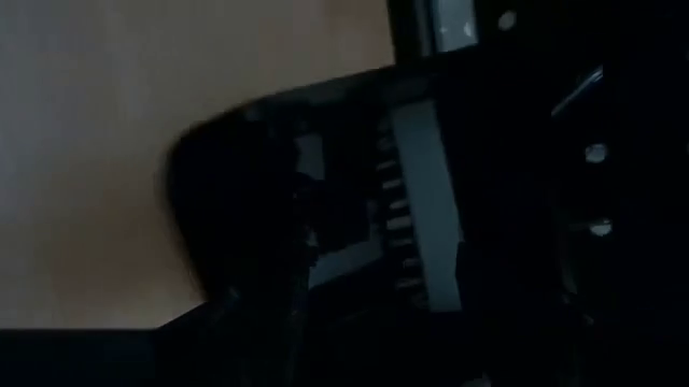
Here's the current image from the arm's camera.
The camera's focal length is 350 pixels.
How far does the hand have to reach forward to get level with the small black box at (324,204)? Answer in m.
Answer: 0.024 metres
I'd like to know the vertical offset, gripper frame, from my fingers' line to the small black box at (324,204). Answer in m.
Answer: 0.007 metres up
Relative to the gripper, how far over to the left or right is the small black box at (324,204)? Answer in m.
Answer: 0.019 metres left
